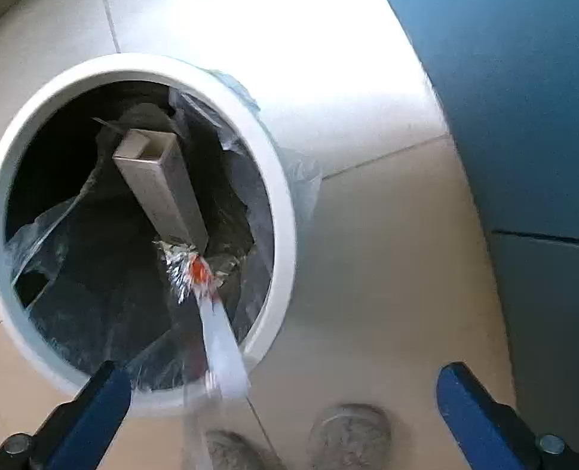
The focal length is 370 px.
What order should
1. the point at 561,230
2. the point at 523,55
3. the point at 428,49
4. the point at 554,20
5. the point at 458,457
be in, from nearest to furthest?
the point at 554,20
the point at 523,55
the point at 561,230
the point at 428,49
the point at 458,457

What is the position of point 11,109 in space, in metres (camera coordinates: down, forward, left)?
(-0.205, 0.424, 0.428)

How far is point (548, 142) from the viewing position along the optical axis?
22.8cm

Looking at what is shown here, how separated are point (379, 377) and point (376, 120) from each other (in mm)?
301

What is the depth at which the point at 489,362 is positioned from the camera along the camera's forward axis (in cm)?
39.4

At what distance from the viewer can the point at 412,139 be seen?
15.37 inches

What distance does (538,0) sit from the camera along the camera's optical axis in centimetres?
16.5

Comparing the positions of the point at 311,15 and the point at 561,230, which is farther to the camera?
the point at 311,15

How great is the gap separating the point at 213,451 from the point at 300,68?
19.31 inches

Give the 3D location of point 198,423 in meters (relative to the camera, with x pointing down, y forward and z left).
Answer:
(0.247, 0.429, 0.120)

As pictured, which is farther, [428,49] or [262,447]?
[262,447]

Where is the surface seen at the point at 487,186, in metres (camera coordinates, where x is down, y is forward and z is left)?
(-0.056, 0.354, -0.214)

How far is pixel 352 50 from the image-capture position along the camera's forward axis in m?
0.390

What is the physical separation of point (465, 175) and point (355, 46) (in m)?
0.198

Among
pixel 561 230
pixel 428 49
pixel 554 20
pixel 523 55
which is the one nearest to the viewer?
pixel 554 20

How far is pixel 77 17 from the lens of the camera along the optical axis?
40.8 centimetres

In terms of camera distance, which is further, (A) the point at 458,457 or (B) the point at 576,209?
(A) the point at 458,457

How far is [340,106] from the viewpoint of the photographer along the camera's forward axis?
1.298 feet

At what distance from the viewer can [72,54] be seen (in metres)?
0.412

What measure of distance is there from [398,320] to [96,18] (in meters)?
0.574

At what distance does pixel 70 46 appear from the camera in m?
0.411

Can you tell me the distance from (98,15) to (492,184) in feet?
1.815

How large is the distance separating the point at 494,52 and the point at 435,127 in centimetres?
14.8
